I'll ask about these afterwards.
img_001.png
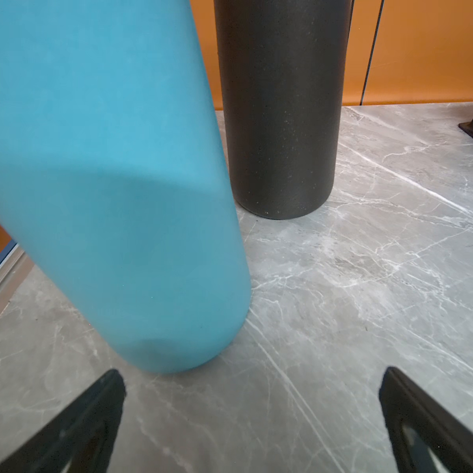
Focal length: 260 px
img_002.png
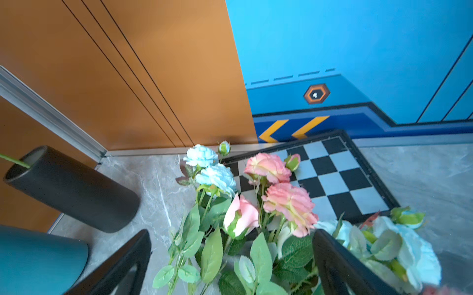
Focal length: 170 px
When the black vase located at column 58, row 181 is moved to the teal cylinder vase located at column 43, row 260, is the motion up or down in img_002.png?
Down
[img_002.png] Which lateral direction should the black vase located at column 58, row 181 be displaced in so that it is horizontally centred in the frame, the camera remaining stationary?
Right
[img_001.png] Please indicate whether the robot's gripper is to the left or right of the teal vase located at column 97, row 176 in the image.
Right
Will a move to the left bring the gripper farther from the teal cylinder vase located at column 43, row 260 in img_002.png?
No
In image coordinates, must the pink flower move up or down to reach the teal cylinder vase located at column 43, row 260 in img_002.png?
Down
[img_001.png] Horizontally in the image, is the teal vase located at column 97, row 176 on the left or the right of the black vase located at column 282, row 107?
Left
